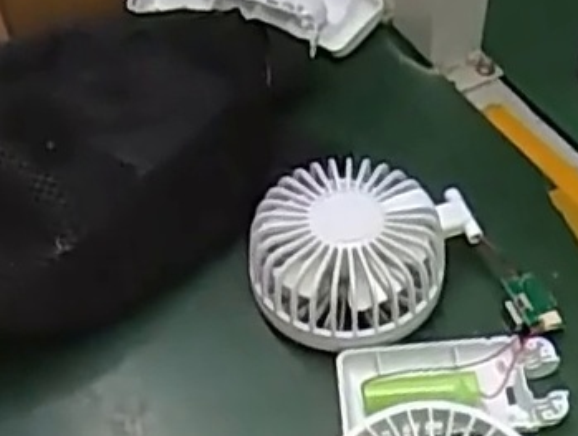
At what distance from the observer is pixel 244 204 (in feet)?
1.545

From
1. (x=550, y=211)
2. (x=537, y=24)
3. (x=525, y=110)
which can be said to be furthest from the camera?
(x=537, y=24)

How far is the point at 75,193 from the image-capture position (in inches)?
17.82

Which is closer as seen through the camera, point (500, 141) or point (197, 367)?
point (197, 367)

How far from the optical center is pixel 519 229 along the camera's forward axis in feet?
1.562

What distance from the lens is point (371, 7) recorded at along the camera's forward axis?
587 millimetres

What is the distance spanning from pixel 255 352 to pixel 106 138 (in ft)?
0.394

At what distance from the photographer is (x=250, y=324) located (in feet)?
1.512

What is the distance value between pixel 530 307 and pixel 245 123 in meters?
0.165

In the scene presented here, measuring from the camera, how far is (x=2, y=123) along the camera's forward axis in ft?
1.547

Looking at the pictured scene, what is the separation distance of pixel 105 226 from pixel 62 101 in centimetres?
6.6

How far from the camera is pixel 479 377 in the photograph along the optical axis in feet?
1.412

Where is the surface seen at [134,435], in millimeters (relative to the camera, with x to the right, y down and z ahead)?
(-64, 91, 432)

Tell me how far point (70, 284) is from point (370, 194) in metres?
0.136

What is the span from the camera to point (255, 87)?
52.8 cm

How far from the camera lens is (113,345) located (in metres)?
0.453

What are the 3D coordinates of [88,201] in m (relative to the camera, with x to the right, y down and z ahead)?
(-0.087, -0.007, 0.453)

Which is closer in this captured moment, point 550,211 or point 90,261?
point 90,261

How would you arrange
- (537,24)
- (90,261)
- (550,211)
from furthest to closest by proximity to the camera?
1. (537,24)
2. (550,211)
3. (90,261)

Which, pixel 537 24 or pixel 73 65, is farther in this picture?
pixel 537 24

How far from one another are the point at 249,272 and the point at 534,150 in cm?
17.5

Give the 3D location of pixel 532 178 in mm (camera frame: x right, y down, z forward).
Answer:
(125, -21, 516)

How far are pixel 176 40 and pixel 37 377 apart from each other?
0.176m
